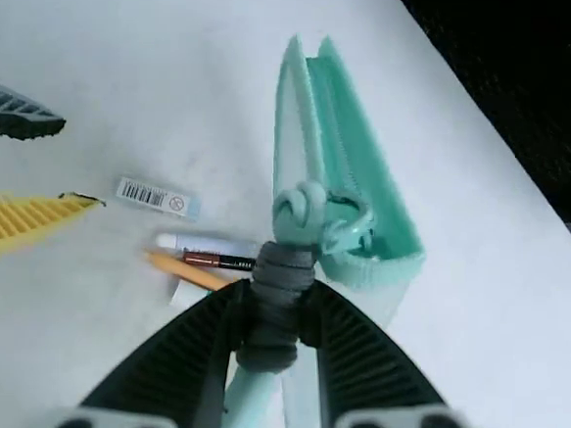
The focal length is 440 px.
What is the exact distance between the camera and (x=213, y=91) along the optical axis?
371mm

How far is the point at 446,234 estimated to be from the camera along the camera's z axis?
0.408m

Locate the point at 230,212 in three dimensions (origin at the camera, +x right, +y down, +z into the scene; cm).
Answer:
(-4.3, -0.2, 34.8)

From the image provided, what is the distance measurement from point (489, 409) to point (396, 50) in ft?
1.130

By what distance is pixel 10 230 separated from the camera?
0.532 ft

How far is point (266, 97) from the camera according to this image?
385mm

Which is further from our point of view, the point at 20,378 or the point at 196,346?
the point at 20,378

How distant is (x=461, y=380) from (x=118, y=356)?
28.1cm

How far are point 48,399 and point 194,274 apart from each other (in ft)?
0.395

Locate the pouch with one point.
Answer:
(358, 206)

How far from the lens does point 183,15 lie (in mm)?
378

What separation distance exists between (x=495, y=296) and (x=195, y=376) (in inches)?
15.13

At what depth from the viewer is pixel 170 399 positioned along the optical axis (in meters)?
0.085

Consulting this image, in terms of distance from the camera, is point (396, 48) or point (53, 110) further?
point (396, 48)

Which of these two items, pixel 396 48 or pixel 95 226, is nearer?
pixel 95 226

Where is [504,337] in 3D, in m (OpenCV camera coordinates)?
(0.200, 0.113, 0.402)

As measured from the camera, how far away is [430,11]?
558 mm

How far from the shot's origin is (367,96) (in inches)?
16.43
